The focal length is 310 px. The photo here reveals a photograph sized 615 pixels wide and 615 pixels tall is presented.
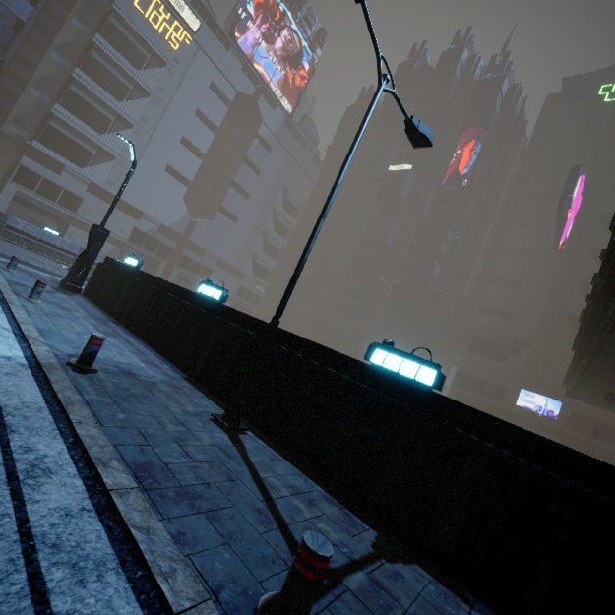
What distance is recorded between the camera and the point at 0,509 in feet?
6.97

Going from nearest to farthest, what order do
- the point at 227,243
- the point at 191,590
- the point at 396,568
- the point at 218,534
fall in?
the point at 191,590 < the point at 218,534 < the point at 396,568 < the point at 227,243

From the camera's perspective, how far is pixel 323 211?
608cm

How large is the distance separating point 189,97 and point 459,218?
5657cm

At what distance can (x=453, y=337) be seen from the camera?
6236 centimetres

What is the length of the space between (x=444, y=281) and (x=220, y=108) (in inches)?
2173

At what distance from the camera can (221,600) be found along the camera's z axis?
85.7 inches

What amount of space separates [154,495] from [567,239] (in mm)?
69985

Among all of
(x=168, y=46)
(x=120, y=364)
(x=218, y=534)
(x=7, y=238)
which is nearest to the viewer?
(x=218, y=534)

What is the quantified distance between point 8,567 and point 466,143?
83.4 meters

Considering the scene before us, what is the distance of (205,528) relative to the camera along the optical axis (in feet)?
9.19

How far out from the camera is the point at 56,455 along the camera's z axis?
9.60 feet

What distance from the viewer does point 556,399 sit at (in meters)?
47.5

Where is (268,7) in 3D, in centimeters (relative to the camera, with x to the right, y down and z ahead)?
(-783, -5940, 6234)

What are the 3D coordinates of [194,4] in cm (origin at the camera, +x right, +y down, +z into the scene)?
(-1953, -5222, 5416)

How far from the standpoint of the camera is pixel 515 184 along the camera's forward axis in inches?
2572

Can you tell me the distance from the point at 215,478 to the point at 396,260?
71.9 metres

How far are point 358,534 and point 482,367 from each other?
6213 cm

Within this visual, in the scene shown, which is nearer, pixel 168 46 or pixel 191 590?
pixel 191 590

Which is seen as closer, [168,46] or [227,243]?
[168,46]

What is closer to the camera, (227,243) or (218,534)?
(218,534)

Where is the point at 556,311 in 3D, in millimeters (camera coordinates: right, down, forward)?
(40437, 635, 51530)

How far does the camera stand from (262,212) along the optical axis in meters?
73.3
